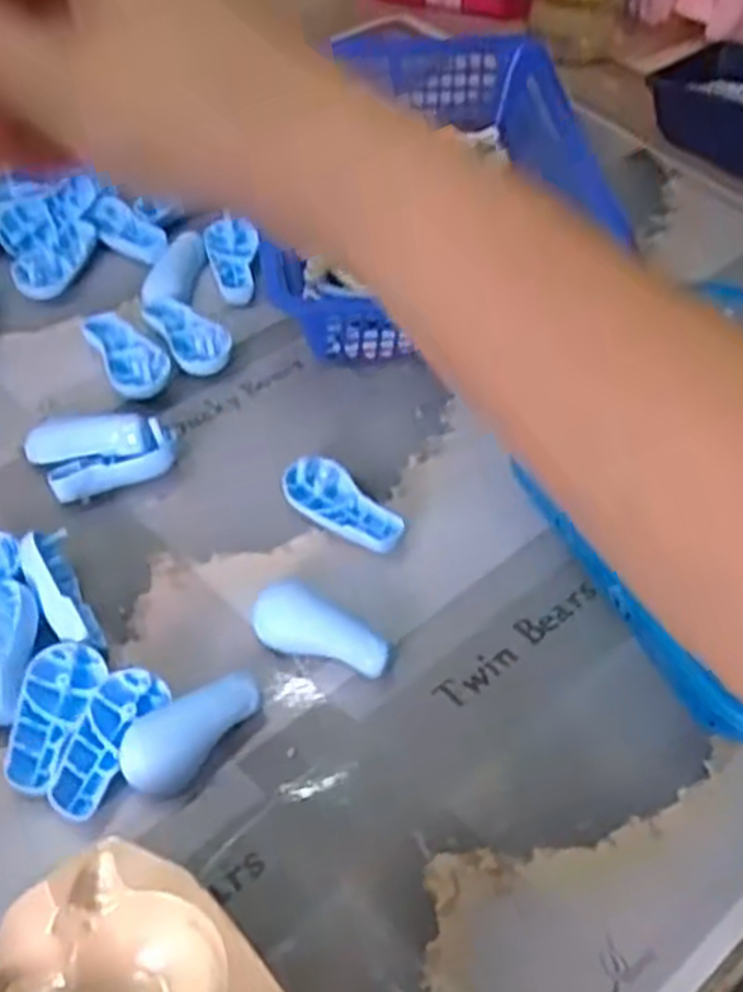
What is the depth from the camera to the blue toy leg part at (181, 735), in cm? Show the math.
Opposite edges: (248, 674), (132, 791)
True size across the line of sight ≈ 7.2 cm
Size in pixels = √((248 - 132)² + (791 - 674)²) = 165 px
Focal length ≈ 950 px
Distance = focal length · true size / size in pixels = 950 · 7.2 / 165 = 41.5 cm
